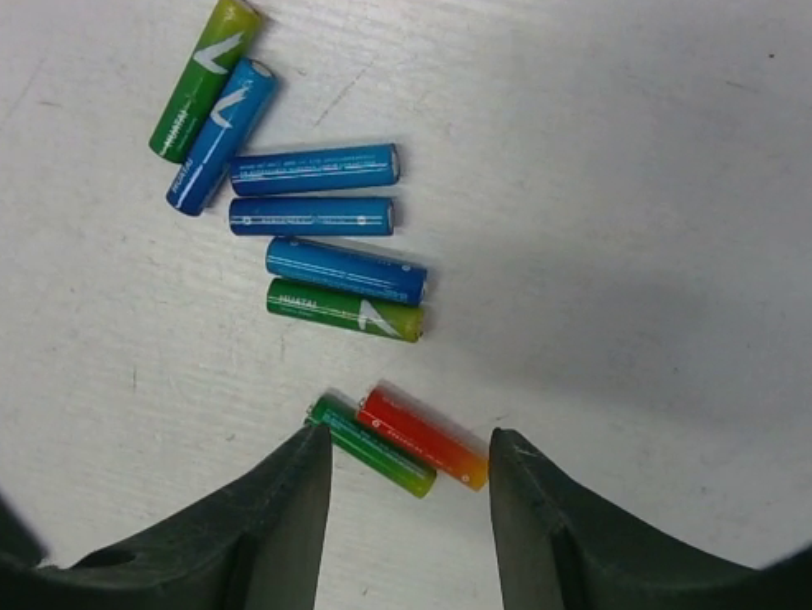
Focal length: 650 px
Depth estimate for the green battery seen at (234, 23), please.
Answer:
15.2 cm
What's the distance between the green battery seen at (234, 23) and the orange-red battery seen at (387, 414)?
Answer:
10.8 cm
Range to the orange-red battery seen at (387, 414)?
Answer:
19.0 cm
How long is the green battery seen at (234, 23) physically?
Answer:
4.3 cm
